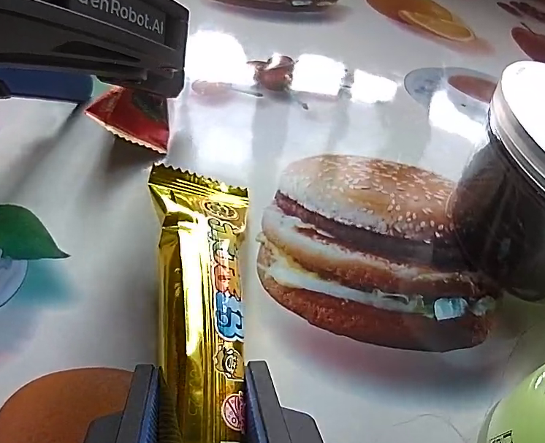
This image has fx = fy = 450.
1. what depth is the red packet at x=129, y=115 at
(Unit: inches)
6.8
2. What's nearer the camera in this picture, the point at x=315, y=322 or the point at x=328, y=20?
point at x=315, y=322
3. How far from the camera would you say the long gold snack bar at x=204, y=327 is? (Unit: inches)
4.1
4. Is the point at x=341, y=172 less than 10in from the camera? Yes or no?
Yes
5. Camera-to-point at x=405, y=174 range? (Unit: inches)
7.1
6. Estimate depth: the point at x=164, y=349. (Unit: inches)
4.0
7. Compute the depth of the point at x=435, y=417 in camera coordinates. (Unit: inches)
4.8
